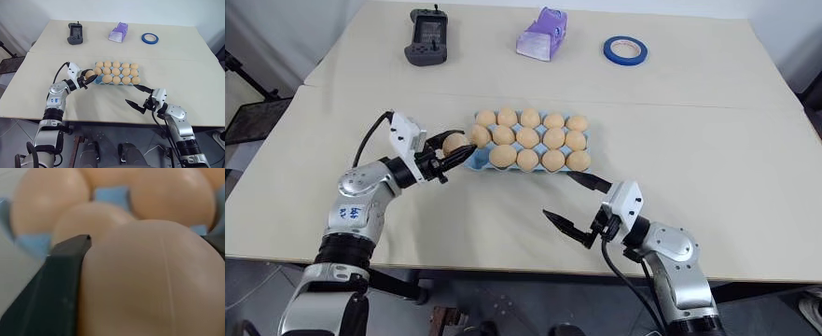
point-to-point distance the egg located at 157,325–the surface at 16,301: 2.9cm
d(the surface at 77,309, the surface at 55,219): 9.4cm
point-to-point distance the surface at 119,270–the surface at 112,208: 8.3cm
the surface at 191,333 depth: 6.4cm
